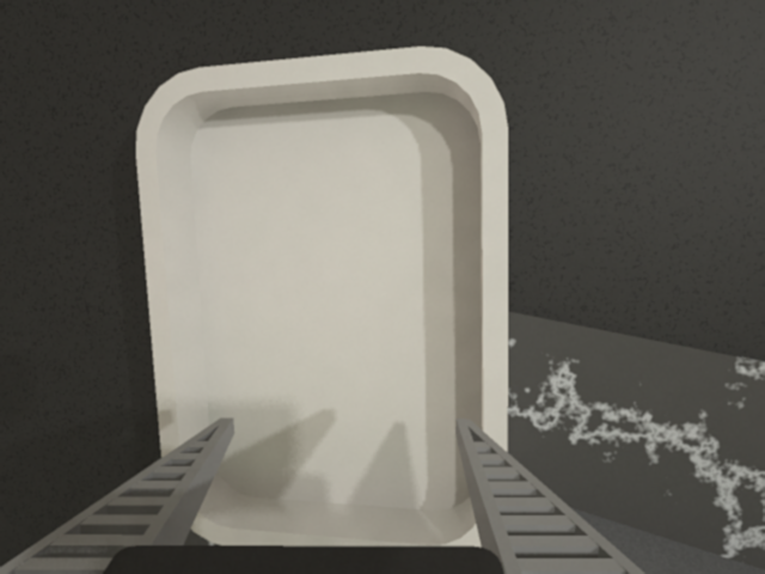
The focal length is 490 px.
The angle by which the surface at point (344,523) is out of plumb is 0°.
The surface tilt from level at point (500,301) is 0°.
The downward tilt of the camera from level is 78°.
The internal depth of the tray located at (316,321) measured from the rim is 0.9 in.
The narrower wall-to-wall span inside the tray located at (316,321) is 4.5 in.
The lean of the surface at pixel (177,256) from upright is 0°.
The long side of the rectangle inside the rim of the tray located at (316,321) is 6.4 in.
